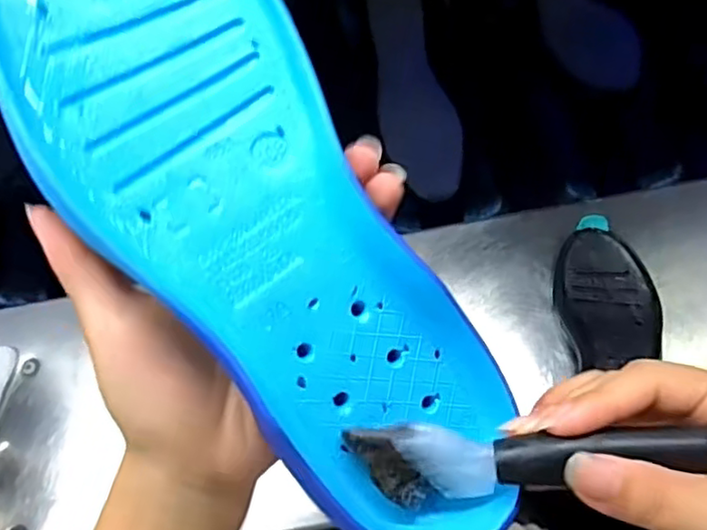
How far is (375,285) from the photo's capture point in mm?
239

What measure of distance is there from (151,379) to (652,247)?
478 mm

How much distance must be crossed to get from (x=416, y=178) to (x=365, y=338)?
445mm

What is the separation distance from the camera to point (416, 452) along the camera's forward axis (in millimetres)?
220

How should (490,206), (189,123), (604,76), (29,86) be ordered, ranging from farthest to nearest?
(490,206)
(604,76)
(189,123)
(29,86)

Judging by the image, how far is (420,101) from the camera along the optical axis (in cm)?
66.3

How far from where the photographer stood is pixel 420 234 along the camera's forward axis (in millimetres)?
607

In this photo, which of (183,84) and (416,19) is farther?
(416,19)

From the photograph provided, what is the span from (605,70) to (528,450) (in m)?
0.483

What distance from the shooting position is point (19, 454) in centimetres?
57.2

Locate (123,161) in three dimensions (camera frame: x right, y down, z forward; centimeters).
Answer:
(-7.6, -3.5, 22.1)

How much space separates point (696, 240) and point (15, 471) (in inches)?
24.70

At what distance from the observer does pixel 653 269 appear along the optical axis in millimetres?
557

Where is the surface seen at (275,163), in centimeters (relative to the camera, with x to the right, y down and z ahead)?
(-2.8, -3.7, 23.7)

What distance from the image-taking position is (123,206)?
0.218 m

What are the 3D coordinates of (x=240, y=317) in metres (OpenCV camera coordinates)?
(-0.038, 0.018, 0.224)

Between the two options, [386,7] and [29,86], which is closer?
[29,86]

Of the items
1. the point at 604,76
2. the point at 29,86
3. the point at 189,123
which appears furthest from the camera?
the point at 604,76

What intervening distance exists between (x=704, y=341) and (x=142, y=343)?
1.590 feet

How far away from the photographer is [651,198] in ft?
1.924

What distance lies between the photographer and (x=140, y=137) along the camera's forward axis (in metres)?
0.225

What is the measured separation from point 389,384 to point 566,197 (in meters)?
0.482

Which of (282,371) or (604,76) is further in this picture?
(604,76)
